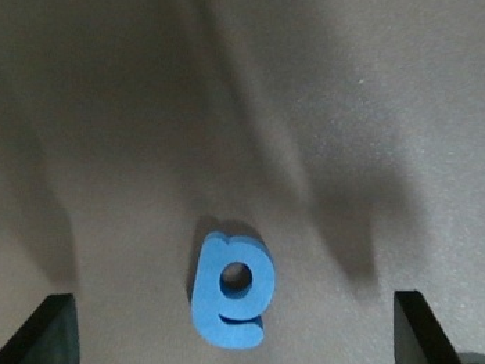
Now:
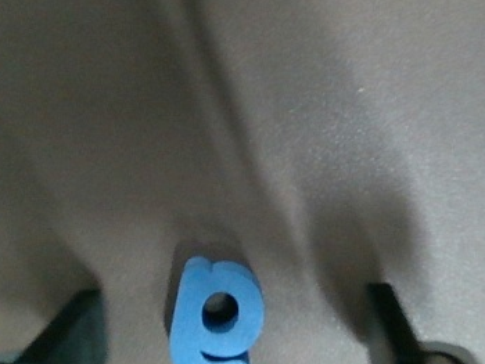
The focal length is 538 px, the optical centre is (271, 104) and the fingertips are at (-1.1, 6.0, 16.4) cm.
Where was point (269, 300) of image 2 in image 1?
[280, 270]
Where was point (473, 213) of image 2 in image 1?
[465, 193]
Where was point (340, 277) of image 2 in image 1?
[344, 251]
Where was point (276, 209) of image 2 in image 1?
[285, 190]
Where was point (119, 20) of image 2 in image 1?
[128, 9]
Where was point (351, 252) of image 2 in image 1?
[354, 230]
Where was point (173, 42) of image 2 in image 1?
[182, 31]
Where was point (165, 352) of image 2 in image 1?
[187, 316]
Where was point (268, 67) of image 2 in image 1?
[275, 59]
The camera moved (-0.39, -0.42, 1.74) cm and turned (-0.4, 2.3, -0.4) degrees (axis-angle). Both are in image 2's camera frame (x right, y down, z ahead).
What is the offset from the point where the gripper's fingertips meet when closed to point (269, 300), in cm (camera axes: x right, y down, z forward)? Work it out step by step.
Match in image 1: (280, 270)
Lens distortion: small
Corrected for the turn = (280, 270) rotated by (0.4, -2.3, 0.4) degrees = (257, 266)
Shift in y = 266 - 300 = -34 px
Pixels from centre = 266 - 104 = 162 px
Depth = (focal length × move down - pixels from centre × move ahead) / shift = (538 × (-0.42) - 162 × 1.74) / (-34) = (-225.96 - 281.88) / (-34) = -507.84 / (-34) = 14.9 cm
Right of the camera = (x - centre x) × depth / focal length = (269 - 271) × 14.9 / 538 = -0.1 cm
Down from the camera = (y - centre y) × depth / focal length = (300 - 104) × 14.9 / 538 = 5.4 cm
Offset = (right, down, depth) - fingertips = (-0.1, 5.4, 14.9) - (-1.1, 6.0, 16.4) = (1.0, -0.6, -1.5) cm
Would the fingertips close on that exact spot? yes
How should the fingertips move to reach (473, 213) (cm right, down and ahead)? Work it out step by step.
Match in image 1: (465, 193)
Lens distortion: small
Corrected for the turn = (465, 193) rotated by (0.4, -2.3, 0.4) degrees = (440, 189)
Shift in x = 440 - 473 = -33 px
Pixels from centre = 440 - 271 = 169 px
Depth = (focal length × move right - pixels from centre × move ahead) / shift = (538 × (-0.39) - 169 × 1.74) / (-33) = (-209.82 - 294.06) / (-33) = -503.88 / (-33) = 15.3 cm
Right of the camera = (x - centre x) × depth / focal length = (473 - 271) × 15.3 / 538 = 5.7 cm
Down from the camera = (y - centre y) × depth / focal length = (213 - 104) × 15.3 / 538 = 3.1 cm
Offset = (right, down, depth) - fingertips = (5.7, 3.1, 15.3) - (-1.1, 6.0, 16.4) = (6.8, -2.9, -1.1) cm
Would the fingertips close on that exact spot? no
